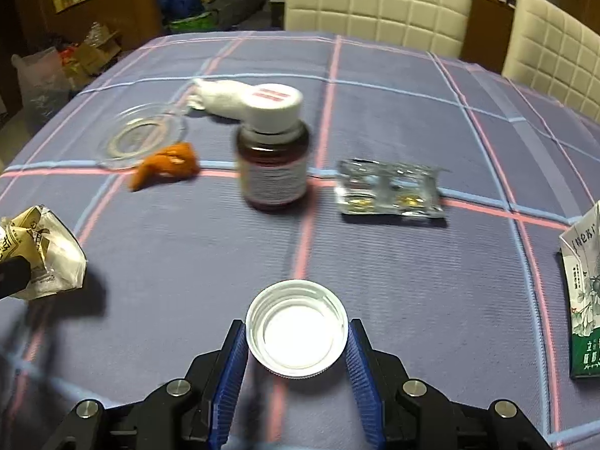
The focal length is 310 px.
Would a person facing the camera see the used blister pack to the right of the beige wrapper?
No.
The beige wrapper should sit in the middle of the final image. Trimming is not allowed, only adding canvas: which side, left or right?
Left.
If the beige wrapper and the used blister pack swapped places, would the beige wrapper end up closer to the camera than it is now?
No.
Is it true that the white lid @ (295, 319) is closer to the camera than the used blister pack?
Yes.
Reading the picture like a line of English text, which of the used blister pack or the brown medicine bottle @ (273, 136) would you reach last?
The used blister pack.
